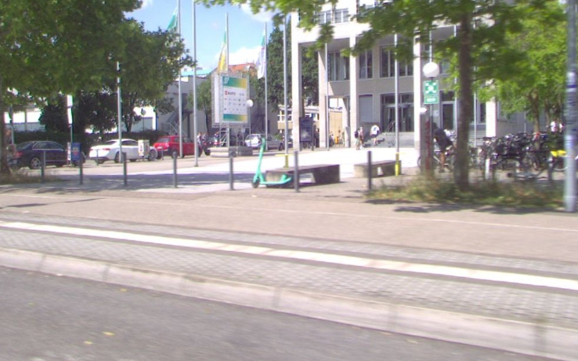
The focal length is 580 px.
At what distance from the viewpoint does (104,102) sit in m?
50.8

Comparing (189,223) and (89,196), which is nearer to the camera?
(189,223)

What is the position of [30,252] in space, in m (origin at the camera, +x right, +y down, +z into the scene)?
(-2.93, 0.78, 6.47)

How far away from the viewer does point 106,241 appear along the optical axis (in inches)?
272

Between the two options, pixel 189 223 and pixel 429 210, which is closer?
pixel 189 223

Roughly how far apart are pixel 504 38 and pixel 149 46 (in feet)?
39.7

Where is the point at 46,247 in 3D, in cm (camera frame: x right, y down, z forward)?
(-280, 75, 659)

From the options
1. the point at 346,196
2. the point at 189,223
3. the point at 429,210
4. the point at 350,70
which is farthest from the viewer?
the point at 350,70

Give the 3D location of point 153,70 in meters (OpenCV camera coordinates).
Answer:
(-4.30, -3.33, 17.85)

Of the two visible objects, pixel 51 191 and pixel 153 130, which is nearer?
pixel 51 191

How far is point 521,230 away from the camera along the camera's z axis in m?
7.33

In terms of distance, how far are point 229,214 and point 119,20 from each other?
1049 cm

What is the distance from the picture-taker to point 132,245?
6.67 m

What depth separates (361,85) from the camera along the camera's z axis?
53542mm

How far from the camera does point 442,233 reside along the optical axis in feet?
23.6

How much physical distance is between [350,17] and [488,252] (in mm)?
6857

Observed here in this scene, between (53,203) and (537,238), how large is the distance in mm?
8276

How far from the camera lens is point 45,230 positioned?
7855 mm

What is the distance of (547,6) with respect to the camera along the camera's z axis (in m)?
10.6

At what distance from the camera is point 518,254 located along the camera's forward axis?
6031 millimetres

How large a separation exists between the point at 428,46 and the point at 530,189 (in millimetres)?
3103

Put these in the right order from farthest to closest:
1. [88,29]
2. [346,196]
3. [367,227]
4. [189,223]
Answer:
1. [88,29]
2. [346,196]
3. [189,223]
4. [367,227]

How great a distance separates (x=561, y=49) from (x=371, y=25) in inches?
456
